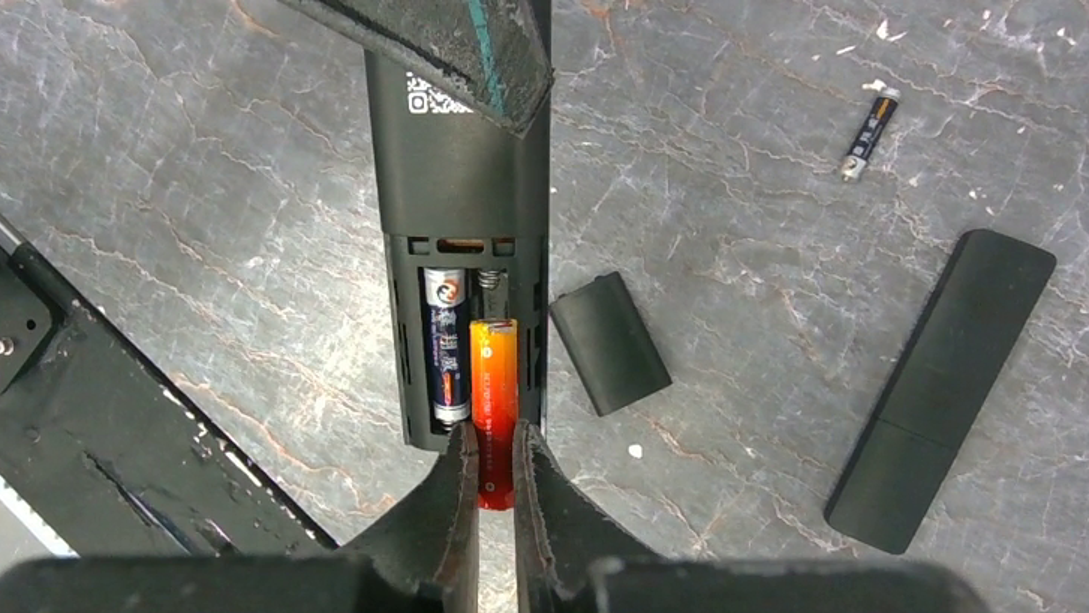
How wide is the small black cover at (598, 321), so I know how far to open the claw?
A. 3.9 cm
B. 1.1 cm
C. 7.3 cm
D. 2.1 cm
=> A
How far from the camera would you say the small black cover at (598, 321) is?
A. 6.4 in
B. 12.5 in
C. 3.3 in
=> B
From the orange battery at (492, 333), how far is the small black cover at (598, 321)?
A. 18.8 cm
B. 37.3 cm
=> A
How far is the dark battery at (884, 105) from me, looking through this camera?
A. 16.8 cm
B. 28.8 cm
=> B
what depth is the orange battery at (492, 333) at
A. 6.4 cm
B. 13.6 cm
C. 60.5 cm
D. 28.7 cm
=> B
